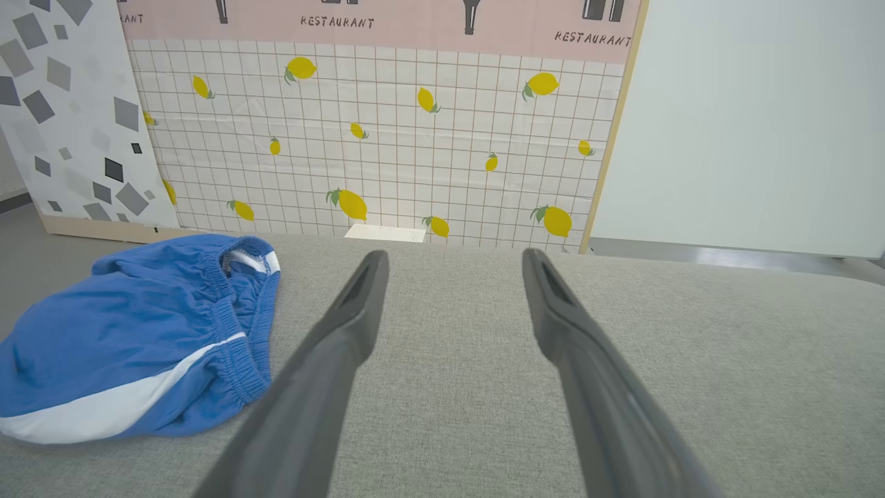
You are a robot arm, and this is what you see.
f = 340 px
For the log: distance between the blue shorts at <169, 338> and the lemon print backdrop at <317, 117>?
About 755 mm apart.
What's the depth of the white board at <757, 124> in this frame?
Close to 953 mm.
